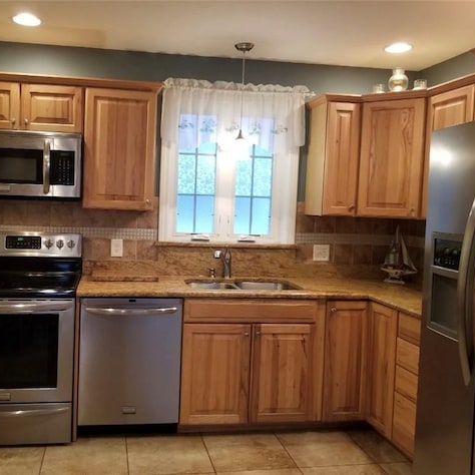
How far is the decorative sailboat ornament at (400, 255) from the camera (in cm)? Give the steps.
Endpoints: (396, 227), (415, 274)
Physical size ~ 35.5 cm
Apparent size = sqrt((415 - 396)**2 + (274 - 227)**2) = 51 px
Focal length ~ 510 px
Distance from the camera = focal length * physical size / apparent size = 510 * 35.5 / 51 = 355.0 cm
